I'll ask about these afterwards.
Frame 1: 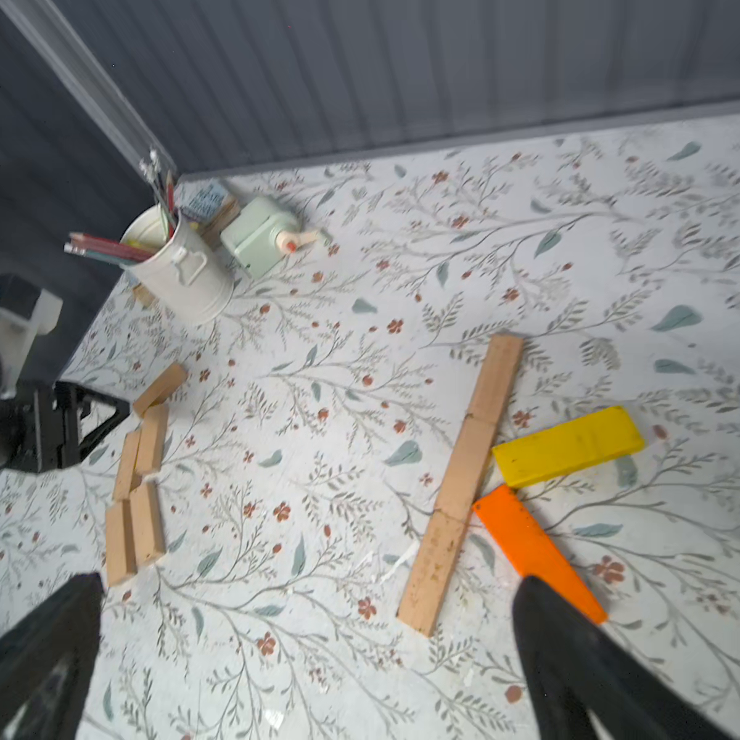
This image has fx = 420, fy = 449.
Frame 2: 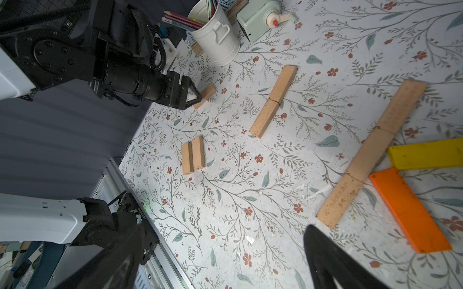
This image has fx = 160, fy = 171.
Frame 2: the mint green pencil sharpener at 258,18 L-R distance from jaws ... Right: 7.3 centimeters
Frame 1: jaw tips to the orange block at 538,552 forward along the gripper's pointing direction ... 13.2 centimeters
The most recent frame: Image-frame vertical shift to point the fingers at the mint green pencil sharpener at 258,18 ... Up
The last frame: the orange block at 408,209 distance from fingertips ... 24.5 centimeters
